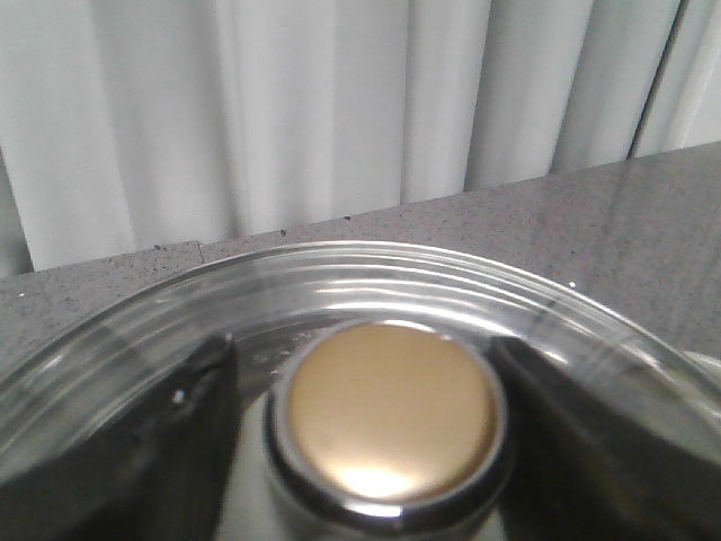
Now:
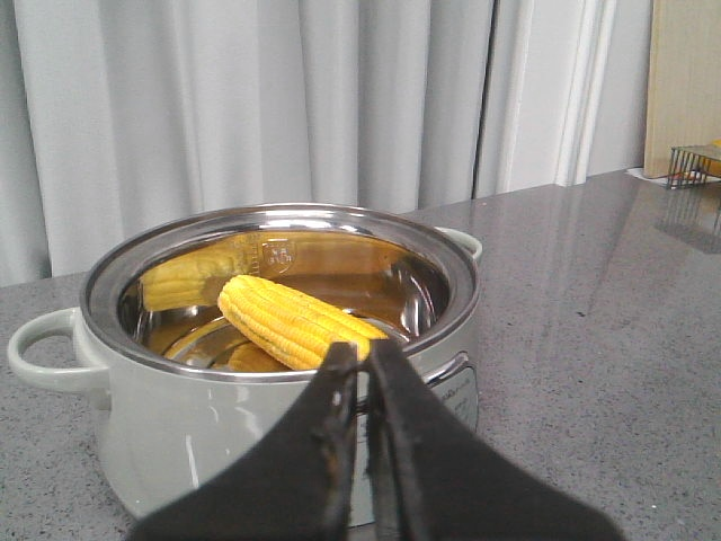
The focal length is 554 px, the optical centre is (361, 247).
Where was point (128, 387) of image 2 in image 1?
out of view
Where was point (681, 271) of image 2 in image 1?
out of view
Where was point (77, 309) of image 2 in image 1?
out of view
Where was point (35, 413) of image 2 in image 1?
out of view
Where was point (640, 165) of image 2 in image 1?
out of view
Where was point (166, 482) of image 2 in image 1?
out of view
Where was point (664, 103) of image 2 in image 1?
out of view
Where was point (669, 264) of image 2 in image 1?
out of view
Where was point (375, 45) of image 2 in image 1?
out of view
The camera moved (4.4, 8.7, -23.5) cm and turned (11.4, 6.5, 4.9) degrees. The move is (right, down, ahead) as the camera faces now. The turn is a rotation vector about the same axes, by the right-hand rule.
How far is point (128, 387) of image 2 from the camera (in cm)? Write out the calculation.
Match in image 1: out of view, so can't triangulate
Estimated depth: about 26.4 cm
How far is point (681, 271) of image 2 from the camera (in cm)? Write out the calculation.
Match in image 1: out of view, so can't triangulate
Estimated depth: about 68.4 cm
